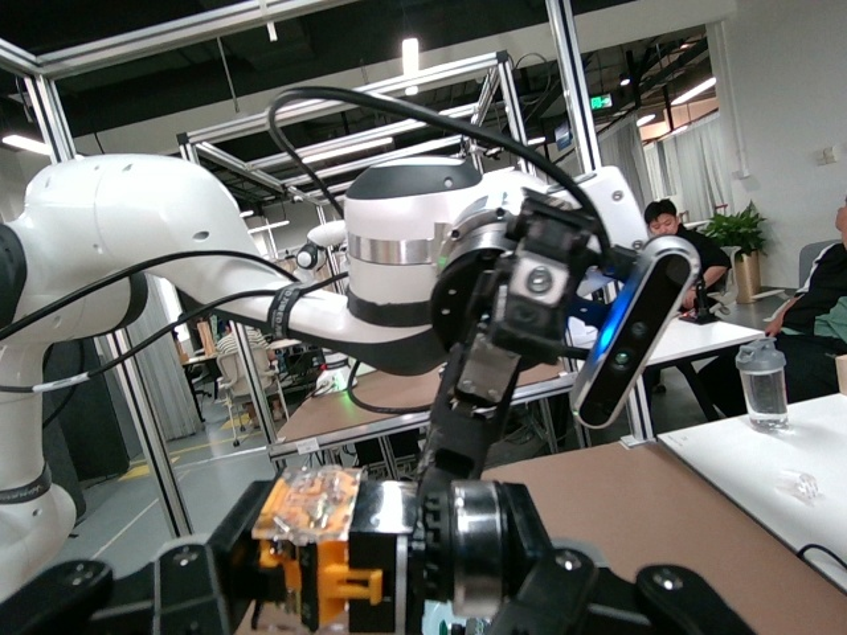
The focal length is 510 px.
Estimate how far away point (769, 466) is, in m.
1.004
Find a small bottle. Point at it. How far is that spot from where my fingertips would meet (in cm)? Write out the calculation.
Where the fingertips would meet: at (392, 506), depth: about 16.4 cm
Small bottle: at (760, 364), depth: about 112.2 cm
Ahead = object depth - fingertip depth = 112.2 - 16.4 = 95.8 cm
Right of the fingertips: about 74.8 cm
Down from the fingertips: about 3.9 cm
Total distance = sqrt(ahead^2 + right^2 + down^2) = sqrt(95.8^2 + 74.8^2 + 3.9^2) = 121.6 cm
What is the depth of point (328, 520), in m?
0.130
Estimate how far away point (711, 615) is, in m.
0.093
